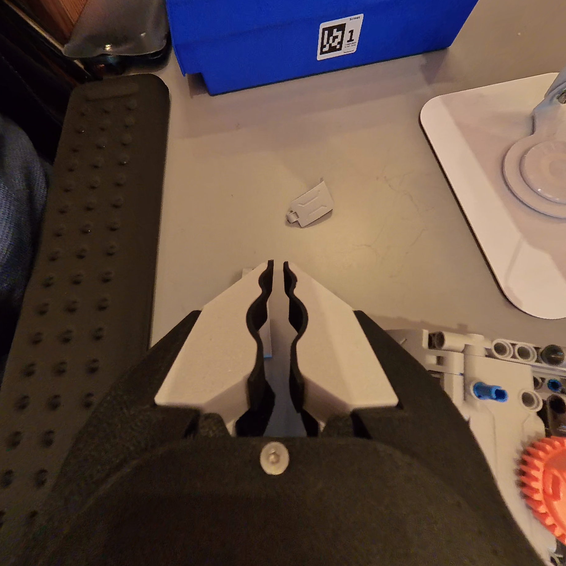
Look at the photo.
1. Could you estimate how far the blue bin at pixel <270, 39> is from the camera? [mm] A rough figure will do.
228
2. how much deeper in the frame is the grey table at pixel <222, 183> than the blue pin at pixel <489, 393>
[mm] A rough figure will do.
152
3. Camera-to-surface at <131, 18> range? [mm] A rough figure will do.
278
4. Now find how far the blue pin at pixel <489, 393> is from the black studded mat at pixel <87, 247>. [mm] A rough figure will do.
259
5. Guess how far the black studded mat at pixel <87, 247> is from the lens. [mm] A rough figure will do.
195
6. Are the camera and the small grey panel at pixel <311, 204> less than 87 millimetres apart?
nope
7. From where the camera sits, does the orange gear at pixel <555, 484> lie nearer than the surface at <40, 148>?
yep
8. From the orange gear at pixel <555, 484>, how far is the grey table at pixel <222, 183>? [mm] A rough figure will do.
262
